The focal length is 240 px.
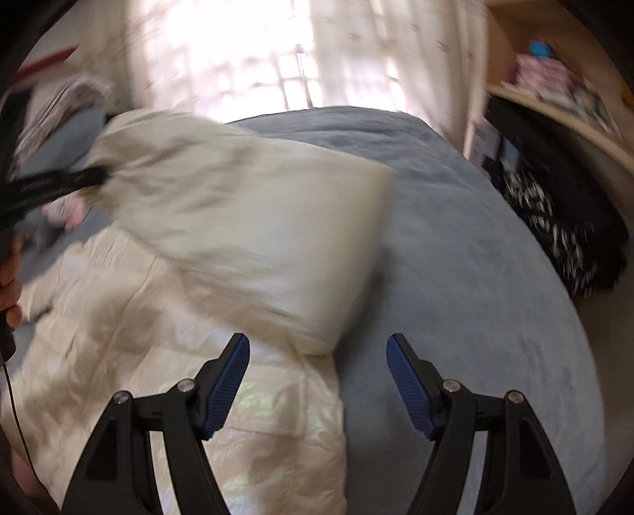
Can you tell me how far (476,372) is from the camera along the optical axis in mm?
198

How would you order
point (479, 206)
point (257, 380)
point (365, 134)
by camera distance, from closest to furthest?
point (257, 380), point (479, 206), point (365, 134)

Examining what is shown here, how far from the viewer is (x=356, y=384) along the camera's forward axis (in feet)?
0.683

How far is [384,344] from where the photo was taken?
0.783ft

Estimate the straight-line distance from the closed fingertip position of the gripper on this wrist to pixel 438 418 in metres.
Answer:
0.079

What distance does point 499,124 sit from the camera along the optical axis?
2.040ft

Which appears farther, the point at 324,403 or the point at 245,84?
the point at 245,84

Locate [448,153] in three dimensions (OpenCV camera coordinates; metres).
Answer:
(0.380, -0.352, 0.576)

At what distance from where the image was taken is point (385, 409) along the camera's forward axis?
18.9 centimetres

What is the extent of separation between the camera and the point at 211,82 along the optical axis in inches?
36.59

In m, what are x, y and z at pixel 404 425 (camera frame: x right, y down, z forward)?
(0.077, 0.135, 0.176)

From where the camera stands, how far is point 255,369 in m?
0.199

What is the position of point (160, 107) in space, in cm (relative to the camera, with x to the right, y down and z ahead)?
(-94.8, -99.2, 97.0)

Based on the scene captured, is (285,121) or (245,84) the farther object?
(245,84)

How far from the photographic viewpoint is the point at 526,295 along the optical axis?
0.253m

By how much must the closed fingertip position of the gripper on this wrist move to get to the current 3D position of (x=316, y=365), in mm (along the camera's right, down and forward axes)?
(-3, 45, 75)

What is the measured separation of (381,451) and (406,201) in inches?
15.56

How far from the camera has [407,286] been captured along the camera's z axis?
28.7 centimetres

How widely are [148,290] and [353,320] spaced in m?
0.265

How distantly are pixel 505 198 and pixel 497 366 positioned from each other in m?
0.781

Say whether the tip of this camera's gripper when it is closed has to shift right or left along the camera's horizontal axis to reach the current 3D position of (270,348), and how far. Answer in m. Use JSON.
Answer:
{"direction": "left", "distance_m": 0.045}

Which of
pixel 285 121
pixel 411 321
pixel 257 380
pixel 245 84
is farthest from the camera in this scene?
pixel 245 84

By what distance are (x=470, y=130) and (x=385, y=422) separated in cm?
132.1

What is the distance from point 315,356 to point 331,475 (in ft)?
0.355

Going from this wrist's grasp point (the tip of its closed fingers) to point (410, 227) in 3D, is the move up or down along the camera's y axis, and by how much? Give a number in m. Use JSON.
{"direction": "up", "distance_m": 0.108}

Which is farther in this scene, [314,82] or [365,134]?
[314,82]

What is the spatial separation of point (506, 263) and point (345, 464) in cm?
35.1
